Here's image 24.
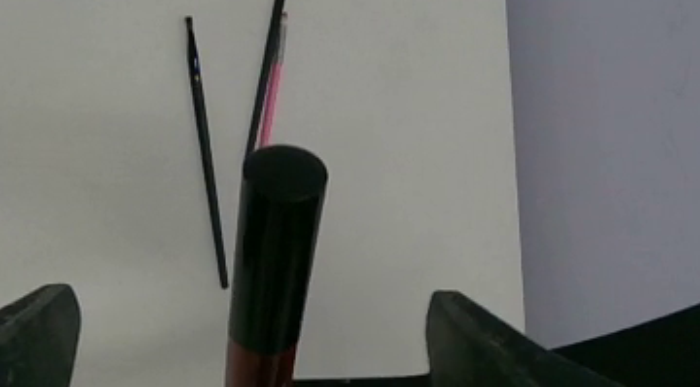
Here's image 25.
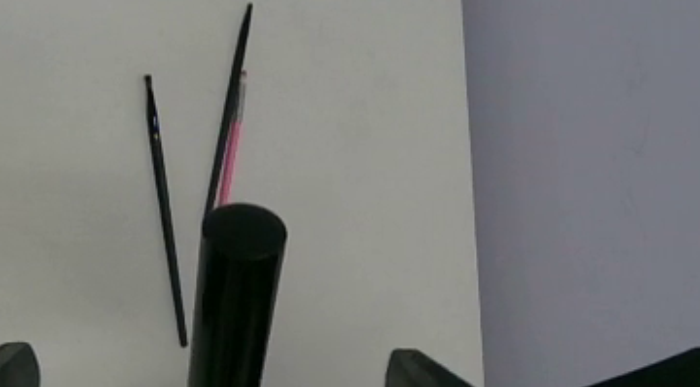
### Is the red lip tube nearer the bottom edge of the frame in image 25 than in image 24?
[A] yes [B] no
A

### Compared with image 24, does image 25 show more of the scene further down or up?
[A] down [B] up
B

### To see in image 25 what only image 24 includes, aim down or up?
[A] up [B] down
B

